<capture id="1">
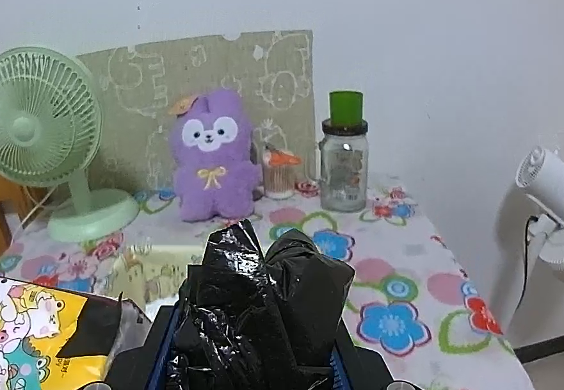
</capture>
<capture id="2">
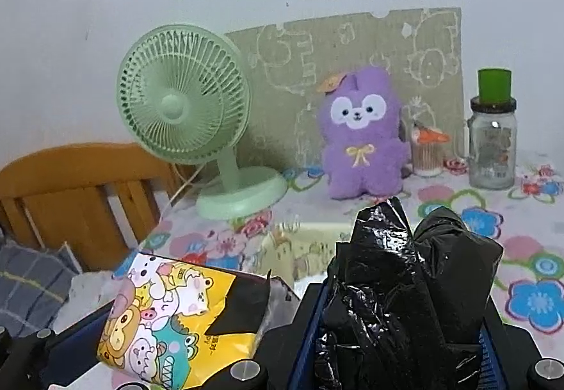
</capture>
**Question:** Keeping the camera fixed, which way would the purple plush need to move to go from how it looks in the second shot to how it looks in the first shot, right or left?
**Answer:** Left

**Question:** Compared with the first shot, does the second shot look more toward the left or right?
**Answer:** Left

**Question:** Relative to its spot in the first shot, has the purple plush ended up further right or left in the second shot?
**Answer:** Right

